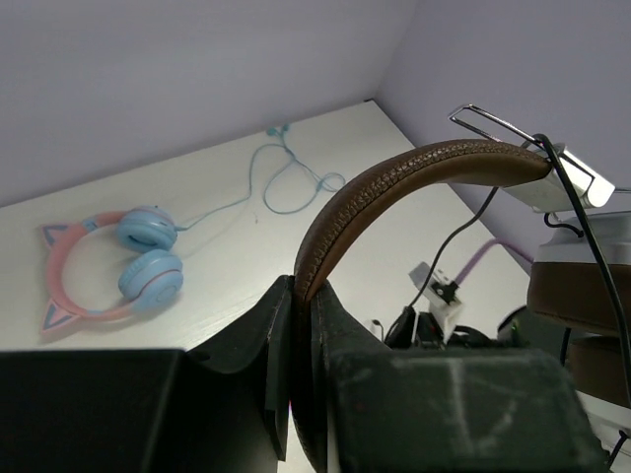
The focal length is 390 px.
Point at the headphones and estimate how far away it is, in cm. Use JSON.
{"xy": [150, 283], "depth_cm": 52.2}
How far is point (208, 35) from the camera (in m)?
0.571
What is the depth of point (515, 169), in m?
0.132
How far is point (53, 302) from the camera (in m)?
0.518
